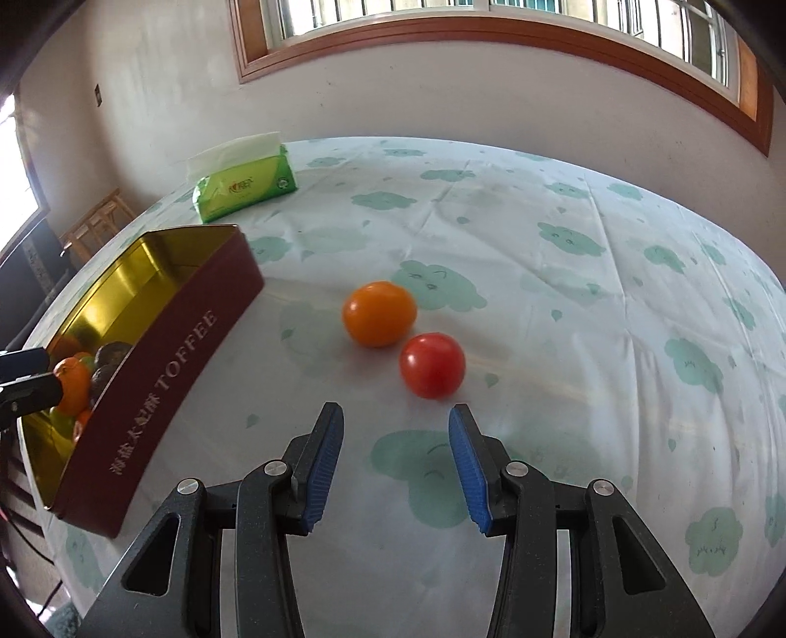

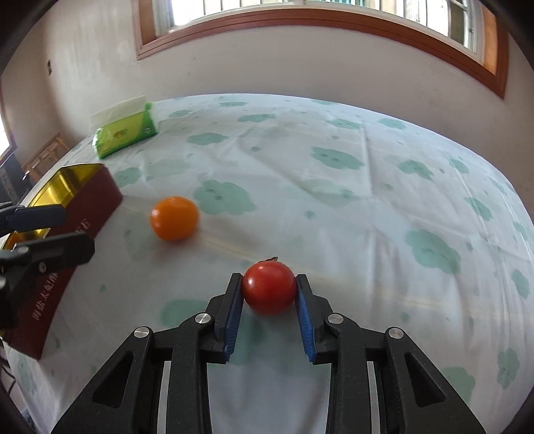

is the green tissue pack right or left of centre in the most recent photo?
left
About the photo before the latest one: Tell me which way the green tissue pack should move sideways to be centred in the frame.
right
